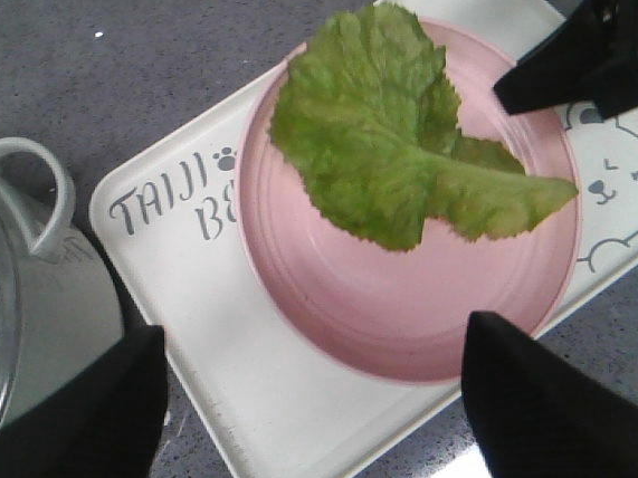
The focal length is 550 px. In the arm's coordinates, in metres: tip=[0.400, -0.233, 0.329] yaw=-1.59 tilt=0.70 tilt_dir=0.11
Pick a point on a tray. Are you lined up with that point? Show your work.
Tray: at (296, 422)
Spot straight below the gripper: (342, 380)
Error right in the picture ≈ -0.030 m
Error up in the picture ≈ -0.026 m
Picture right, in the arm's axes = (cos(yaw), sin(yaw)) = (cos(-1.59), sin(-1.59)) = (-0.019, -1.000)
Picture up, in the arm's axes = (-sin(yaw), cos(yaw)) = (1.000, -0.019)
Move = error right · picture right + error up · picture up = -0.030 · (-0.019, -1.000) + (-0.026) · (1.000, -0.019) = (-0.025, 0.030) m
Target = tip + move = (0.400, -0.233) + (-0.025, 0.030) = (0.375, -0.203) m
Distance to move = √((-0.025)² + 0.030²) = 0.039 m
Lined up (within 0.02 m)? 0.039 ≥ 0.02, so no
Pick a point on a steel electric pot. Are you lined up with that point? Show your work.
Steel electric pot: at (43, 303)
Spot straight below the gripper: (342, 380)
Error right in the picture ≈ -0.147 m
Error up in the picture ≈ 0.034 m
Picture right, in the arm's axes = (cos(yaw), sin(yaw)) = (cos(-1.59), sin(-1.59)) = (-0.019, -1.000)
Picture up, in the arm's axes = (-sin(yaw), cos(yaw)) = (1.000, -0.019)
Move = error right · picture right + error up · picture up = -0.147 · (-0.019, -1.000) + 0.034 · (1.000, -0.019) = (0.037, 0.146) m
Target = tip + move = (0.400, -0.233) + (0.037, 0.146) = (0.437, -0.087) m
Distance to move = √(0.037² + 0.146²) = 0.151 m
Lined up (within 0.02 m)? 0.151 ≥ 0.02, so no
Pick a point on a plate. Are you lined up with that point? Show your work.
Plate: at (388, 312)
Spot straight below the gripper: (342, 380)
Error right in the picture ≈ 0.030 m
Error up in the picture ≈ 0.044 m
Picture right, in the arm's axes = (cos(yaw), sin(yaw)) = (cos(-1.59), sin(-1.59)) = (-0.019, -1.000)
Picture up, in the arm's axes = (-sin(yaw), cos(yaw)) = (1.000, -0.019)
Move = error right · picture right + error up · picture up = 0.030 · (-0.019, -1.000) + 0.044 · (1.000, -0.019) = (0.043, -0.031) m
Target = tip + move = (0.400, -0.233) + (0.043, -0.031) = (0.443, -0.264) m
Distance to move = √(0.043² + (-0.031)²) = 0.053 m
Lined up (within 0.02 m)? 0.053 ≥ 0.02, so no
